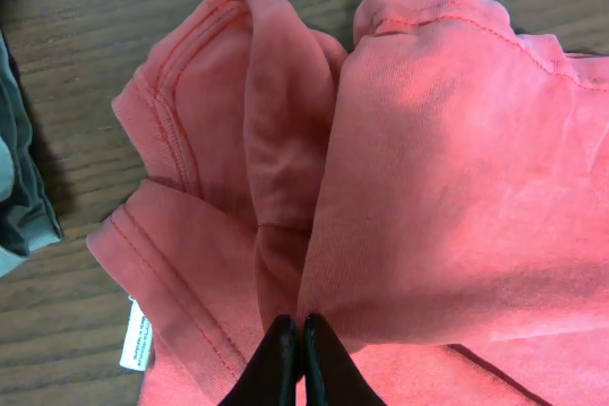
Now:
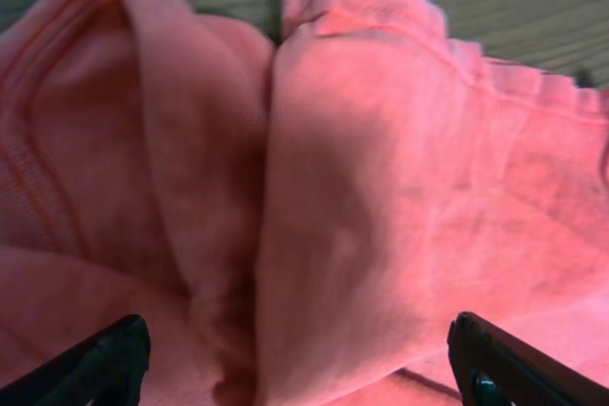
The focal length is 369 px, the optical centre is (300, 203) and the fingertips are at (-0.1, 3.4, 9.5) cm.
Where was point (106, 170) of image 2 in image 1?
[220, 135]
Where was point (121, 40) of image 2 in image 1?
[240, 41]
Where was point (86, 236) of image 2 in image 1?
[202, 180]
